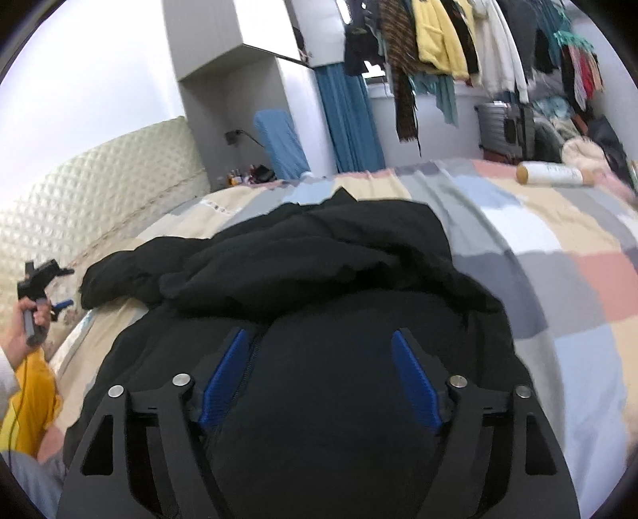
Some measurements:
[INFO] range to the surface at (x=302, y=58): 128 centimetres
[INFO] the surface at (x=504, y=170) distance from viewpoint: 62 centimetres
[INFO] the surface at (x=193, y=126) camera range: 103 centimetres
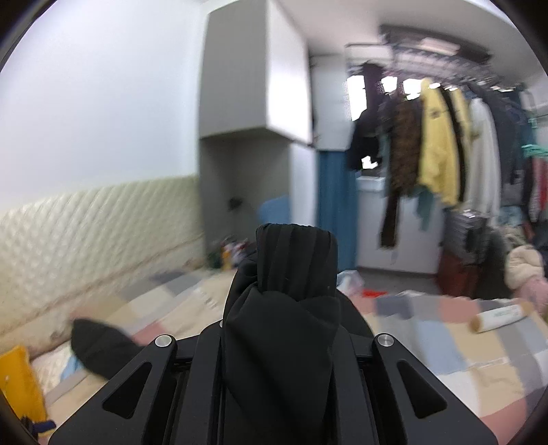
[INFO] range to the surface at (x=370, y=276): 195 centimetres
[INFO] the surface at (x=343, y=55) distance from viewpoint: 144 centimetres
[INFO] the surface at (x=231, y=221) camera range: 145 centimetres
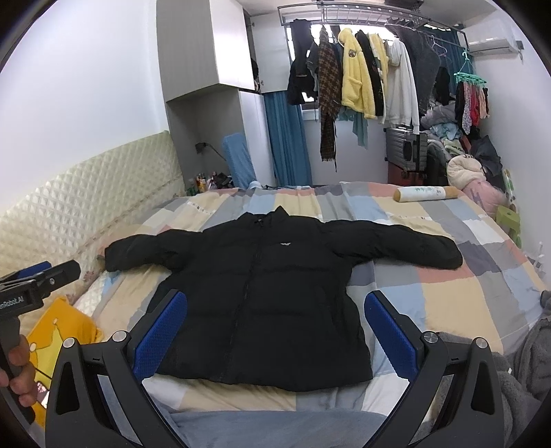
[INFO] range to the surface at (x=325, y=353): 33 centimetres
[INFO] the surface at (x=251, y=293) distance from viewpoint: 50 centimetres
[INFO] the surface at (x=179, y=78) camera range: 105 centimetres
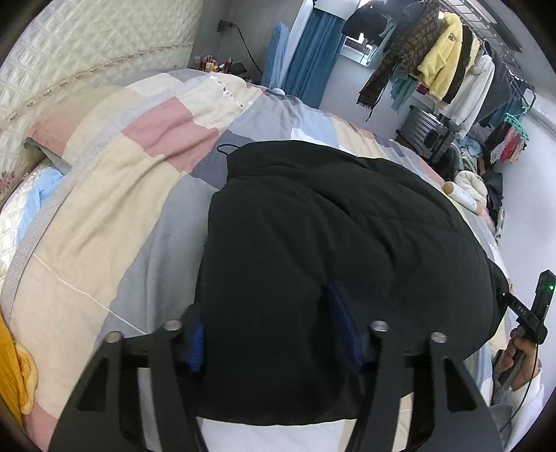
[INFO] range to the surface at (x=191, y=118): 41 centimetres
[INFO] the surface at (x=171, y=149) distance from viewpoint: 34 centimetres
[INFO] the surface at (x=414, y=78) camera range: 108 centimetres
